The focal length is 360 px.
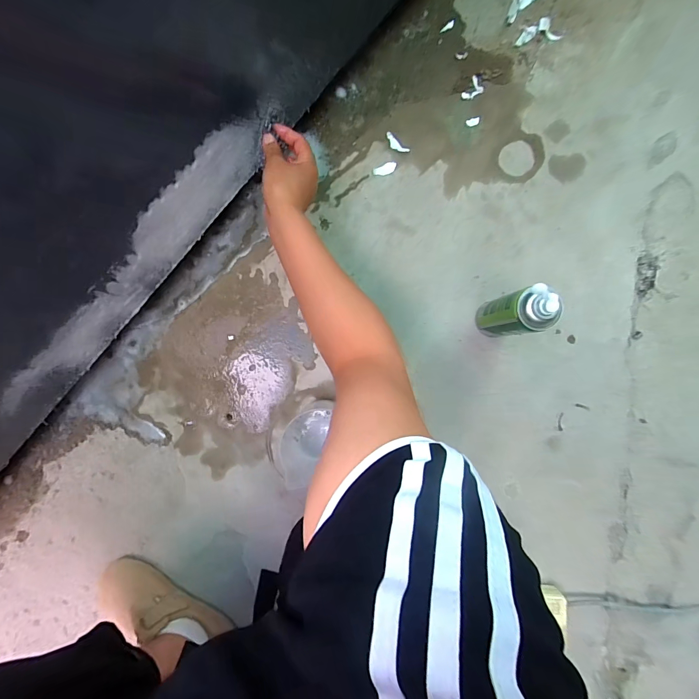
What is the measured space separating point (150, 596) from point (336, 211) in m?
0.717

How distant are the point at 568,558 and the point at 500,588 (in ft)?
2.054

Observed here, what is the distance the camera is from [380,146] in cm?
64.1

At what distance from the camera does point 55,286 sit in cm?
63.2

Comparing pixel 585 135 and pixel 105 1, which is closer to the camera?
pixel 105 1

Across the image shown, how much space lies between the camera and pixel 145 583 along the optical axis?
1.927ft

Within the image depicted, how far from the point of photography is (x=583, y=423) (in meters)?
0.627

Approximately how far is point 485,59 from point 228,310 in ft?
2.111

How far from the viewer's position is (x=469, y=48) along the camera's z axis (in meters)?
0.641

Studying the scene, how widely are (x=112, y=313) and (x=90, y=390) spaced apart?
197 millimetres

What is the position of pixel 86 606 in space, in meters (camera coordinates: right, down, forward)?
(-0.453, 0.442, 0.615)

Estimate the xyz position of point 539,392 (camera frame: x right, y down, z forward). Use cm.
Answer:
(33.4, 7.6, 62.8)

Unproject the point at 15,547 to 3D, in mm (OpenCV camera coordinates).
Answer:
(-571, 338, 610)

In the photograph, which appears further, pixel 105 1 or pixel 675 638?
pixel 675 638

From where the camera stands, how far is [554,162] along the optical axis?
0.633 m

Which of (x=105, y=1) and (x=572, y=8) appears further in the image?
(x=572, y=8)

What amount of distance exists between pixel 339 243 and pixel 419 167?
0.196 metres

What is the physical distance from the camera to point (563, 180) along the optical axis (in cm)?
62.4

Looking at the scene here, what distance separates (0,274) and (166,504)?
1.563 ft

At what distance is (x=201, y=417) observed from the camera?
63.0 centimetres

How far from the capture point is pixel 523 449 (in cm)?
62.4
